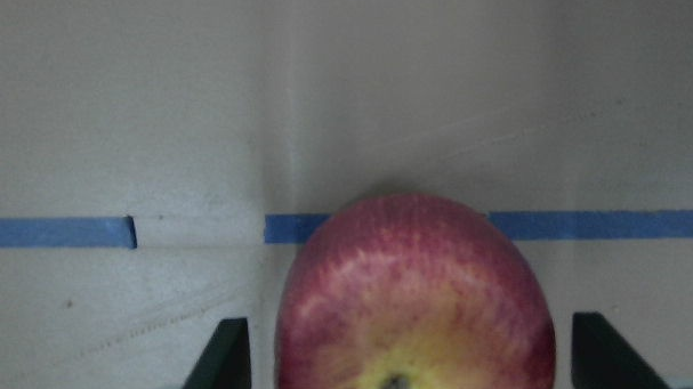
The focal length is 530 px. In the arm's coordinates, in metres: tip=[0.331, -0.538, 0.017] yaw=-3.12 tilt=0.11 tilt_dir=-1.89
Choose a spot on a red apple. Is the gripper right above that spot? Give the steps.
Red apple: at (413, 308)
Where the gripper would land: (406, 326)
Offset right in the image ≈ -0.003 m
Offset up in the image ≈ 0.020 m
Image right, in the arm's axes = (cos(yaw), sin(yaw)) = (cos(-3.12), sin(-3.12)) = (-1.000, -0.022)
Image up, in the arm's axes = (-sin(yaw), cos(yaw)) = (0.022, -1.000)
Move = offset right × image right + offset up × image up = -0.003 × (-1.000, -0.022) + 0.020 × (0.022, -1.000) = (0.003, -0.020) m
Goal = tip + move = (0.331, -0.538) + (0.003, -0.020) = (0.334, -0.558) m
Distance to move = √(0.003² + (-0.020)²) = 0.02022 m
Lined up (within 0.02 m)? 0.02022 ≥ 0.02, so no
